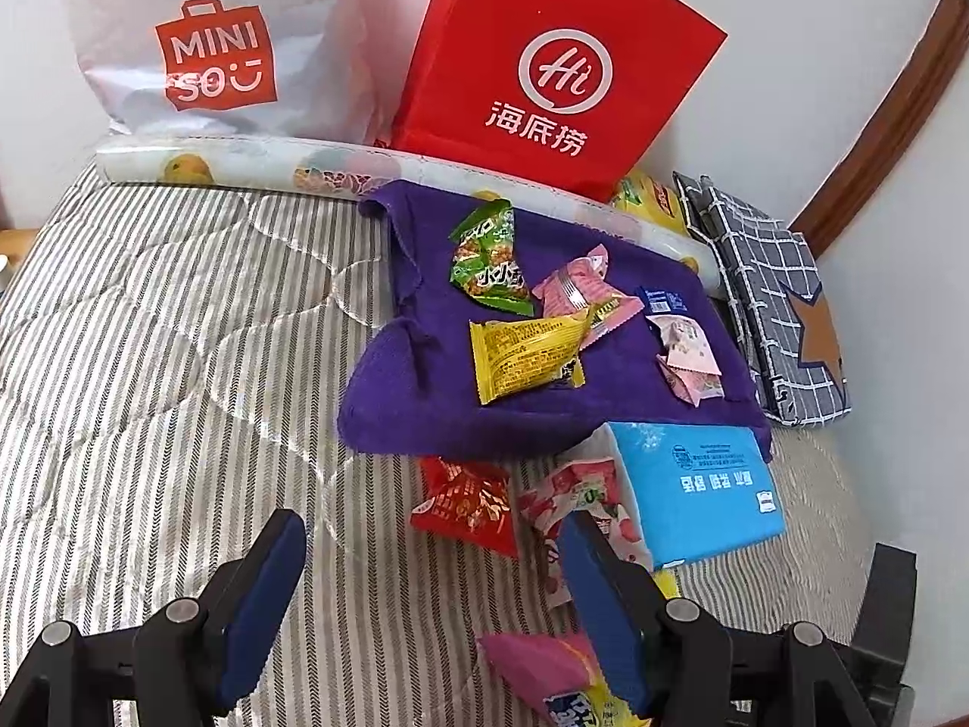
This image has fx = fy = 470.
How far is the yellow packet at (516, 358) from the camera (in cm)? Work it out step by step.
Physical size ≈ 6.5 cm
Edges: (474, 363), (577, 351)
Size in the image = √((577 − 474)² + (363 − 351)²) = 104 px
Distance = focal length × physical size ÷ size in the image = 470 × 6.5 ÷ 104 = 29.4 cm
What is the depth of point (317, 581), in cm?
20.8
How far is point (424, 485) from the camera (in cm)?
25.3
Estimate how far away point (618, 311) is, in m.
0.30
